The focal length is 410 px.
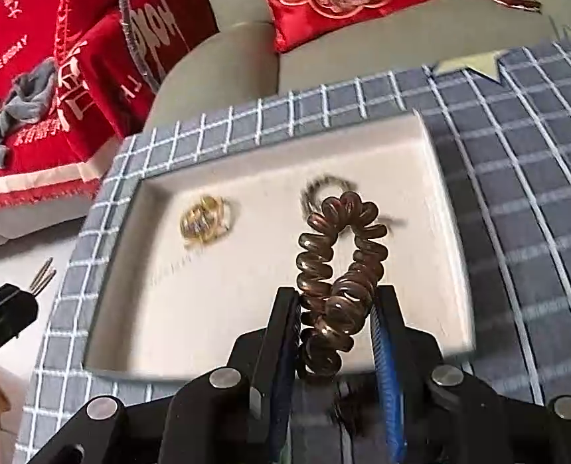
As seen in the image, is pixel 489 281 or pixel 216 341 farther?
pixel 216 341

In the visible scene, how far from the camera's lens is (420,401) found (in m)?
0.070

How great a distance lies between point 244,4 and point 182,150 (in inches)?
25.65

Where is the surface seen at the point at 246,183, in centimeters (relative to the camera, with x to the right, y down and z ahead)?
(-3.7, -4.6, 38.8)

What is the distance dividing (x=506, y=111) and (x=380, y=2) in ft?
1.618

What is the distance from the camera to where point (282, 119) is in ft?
1.435

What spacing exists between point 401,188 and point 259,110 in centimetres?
21.9

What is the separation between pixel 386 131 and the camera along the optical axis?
0.337 m

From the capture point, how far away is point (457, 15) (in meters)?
0.587

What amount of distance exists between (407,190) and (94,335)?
0.285m

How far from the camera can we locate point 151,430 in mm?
68

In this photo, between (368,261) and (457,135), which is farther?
(457,135)

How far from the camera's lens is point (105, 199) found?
0.476 meters

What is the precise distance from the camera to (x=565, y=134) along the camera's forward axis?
0.929 feet

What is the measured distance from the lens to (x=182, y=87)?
68.8 centimetres

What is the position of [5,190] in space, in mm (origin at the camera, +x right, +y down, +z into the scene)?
(-911, -108, 1091)

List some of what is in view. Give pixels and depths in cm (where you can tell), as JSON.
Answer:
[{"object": "tray", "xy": [443, 223]}, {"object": "small black clip", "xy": [354, 409], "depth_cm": 23.1}, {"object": "brown spiral hair tie", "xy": [340, 276]}]

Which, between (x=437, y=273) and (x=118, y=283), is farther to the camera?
(x=118, y=283)
